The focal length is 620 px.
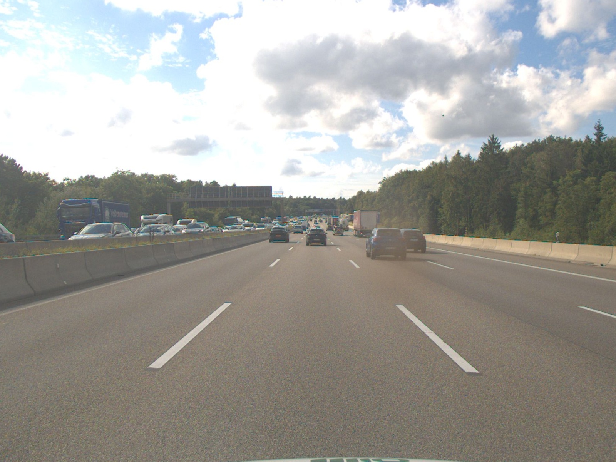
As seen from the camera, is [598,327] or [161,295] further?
[161,295]

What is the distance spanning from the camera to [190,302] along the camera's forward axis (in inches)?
510

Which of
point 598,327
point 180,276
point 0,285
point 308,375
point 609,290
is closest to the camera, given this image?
point 308,375

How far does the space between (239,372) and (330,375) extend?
0.97 metres

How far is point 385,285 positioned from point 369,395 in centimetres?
1104

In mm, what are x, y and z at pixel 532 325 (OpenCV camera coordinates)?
(3609, 1453, 9883)

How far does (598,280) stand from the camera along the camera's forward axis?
18.8 metres

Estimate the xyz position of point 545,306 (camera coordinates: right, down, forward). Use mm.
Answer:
(4833, 1456, 12510)

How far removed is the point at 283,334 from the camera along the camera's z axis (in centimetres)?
905

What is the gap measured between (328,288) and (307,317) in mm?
5441

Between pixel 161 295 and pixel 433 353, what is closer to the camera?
pixel 433 353

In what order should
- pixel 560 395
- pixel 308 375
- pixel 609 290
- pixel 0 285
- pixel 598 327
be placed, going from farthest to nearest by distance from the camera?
pixel 609 290, pixel 0 285, pixel 598 327, pixel 308 375, pixel 560 395

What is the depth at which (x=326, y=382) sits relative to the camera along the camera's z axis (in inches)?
245

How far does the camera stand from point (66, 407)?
212 inches

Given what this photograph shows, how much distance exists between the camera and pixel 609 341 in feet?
28.1

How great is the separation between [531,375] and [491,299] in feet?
24.0

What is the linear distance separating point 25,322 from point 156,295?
4.23m

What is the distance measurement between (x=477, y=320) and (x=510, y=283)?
7805 mm

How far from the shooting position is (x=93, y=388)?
19.7ft

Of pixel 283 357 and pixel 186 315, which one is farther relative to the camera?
pixel 186 315

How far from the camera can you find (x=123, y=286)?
52.7 ft

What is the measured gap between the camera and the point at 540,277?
65.3 ft

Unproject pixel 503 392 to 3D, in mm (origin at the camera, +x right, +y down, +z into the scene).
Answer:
(1876, 1480, 5924)
